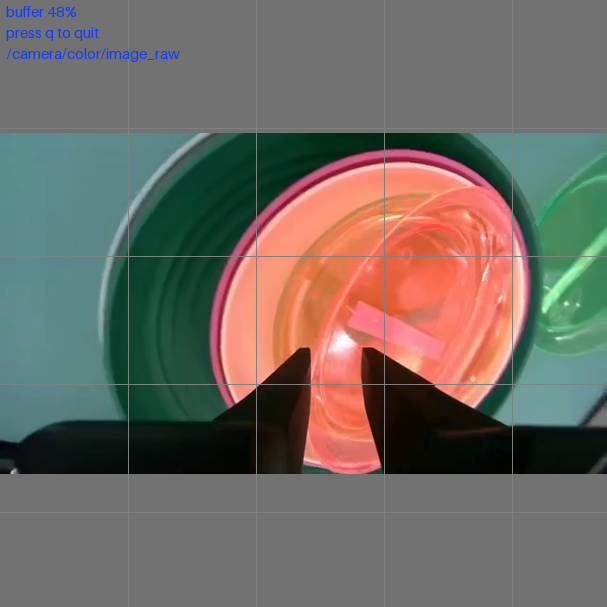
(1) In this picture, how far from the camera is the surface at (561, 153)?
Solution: 20.5 cm.
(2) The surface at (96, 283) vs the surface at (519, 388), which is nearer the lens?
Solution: The surface at (96, 283).
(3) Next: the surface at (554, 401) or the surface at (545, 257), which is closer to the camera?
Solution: The surface at (545, 257).
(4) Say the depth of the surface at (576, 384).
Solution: 29.3 cm.
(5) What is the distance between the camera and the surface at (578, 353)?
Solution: 27.8 cm.
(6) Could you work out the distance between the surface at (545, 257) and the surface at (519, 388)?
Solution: 12.1 cm.
